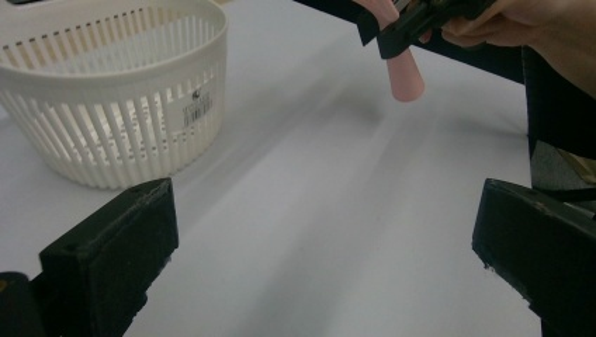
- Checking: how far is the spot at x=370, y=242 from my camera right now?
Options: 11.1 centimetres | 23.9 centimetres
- 23.9 centimetres
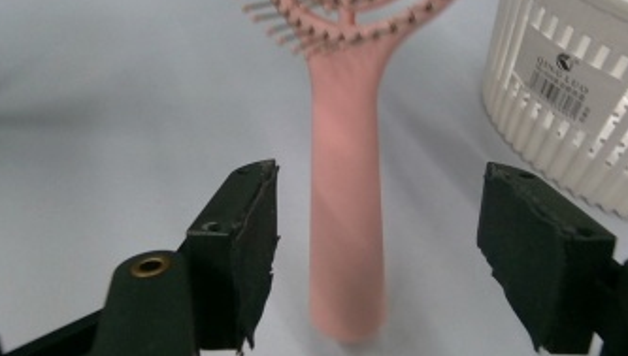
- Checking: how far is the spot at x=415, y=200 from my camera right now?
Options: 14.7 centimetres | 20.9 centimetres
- 20.9 centimetres
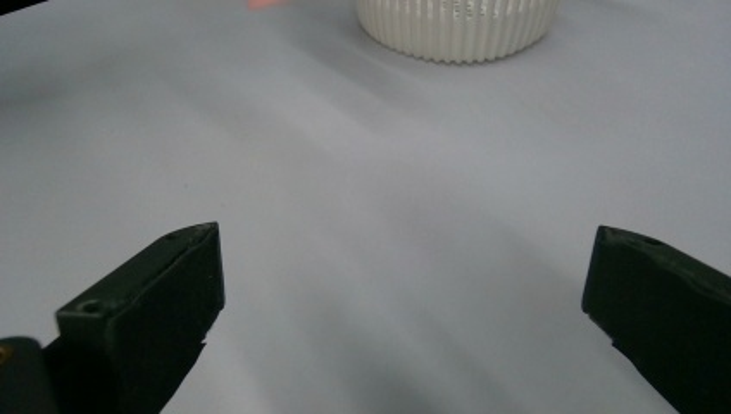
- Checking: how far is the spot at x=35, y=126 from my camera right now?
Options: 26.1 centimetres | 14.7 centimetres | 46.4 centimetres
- 26.1 centimetres
